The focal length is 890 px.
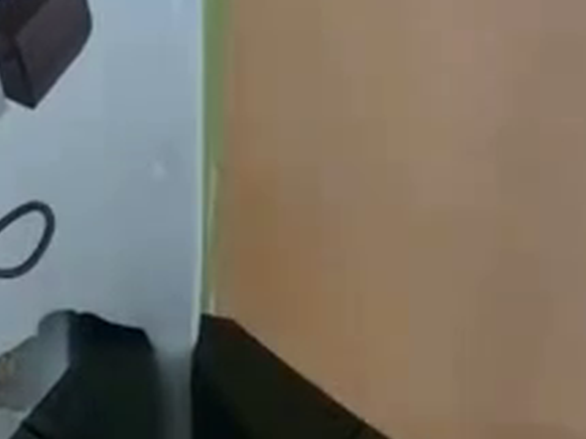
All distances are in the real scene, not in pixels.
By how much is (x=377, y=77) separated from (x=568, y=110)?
0.031 m

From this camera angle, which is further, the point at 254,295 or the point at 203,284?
the point at 254,295

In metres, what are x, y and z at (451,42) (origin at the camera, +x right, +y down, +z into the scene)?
(0.025, -0.030, 0.158)

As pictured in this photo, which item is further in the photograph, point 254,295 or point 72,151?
point 254,295

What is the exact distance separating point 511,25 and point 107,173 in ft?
0.285

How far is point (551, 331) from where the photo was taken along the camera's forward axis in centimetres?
15.8

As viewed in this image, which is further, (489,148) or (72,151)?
(489,148)

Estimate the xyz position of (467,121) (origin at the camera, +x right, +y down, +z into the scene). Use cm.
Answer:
(2.8, -1.6, 15.8)

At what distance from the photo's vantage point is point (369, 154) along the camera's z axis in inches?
6.17

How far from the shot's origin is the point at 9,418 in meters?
0.096

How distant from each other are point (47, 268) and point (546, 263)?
0.091 meters

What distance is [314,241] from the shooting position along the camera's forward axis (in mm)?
155

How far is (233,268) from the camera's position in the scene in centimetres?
15.4

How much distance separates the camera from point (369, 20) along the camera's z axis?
157 mm

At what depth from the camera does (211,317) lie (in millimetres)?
103

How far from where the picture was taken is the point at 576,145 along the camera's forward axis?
160mm

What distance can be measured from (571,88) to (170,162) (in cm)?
8.6

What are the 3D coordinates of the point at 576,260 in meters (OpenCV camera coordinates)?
(0.045, 0.007, 0.159)

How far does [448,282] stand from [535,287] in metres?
0.014

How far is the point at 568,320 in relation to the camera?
0.158 metres
